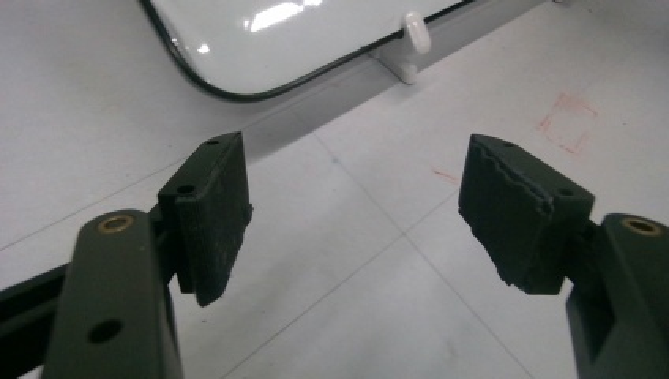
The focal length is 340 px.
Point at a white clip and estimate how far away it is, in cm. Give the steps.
Pixel: (393, 54)
Edges: (392, 70), (427, 27)
Apparent size = √((427 − 392)² + (70 − 27)²) = 55 px
Real size ≈ 3.1 cm
Distance from the camera = focal length × real size ÷ apparent size = 340 × 3.1 ÷ 55 = 19.2 cm
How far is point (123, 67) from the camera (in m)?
0.191
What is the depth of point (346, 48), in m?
0.167
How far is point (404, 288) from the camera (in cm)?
14.6
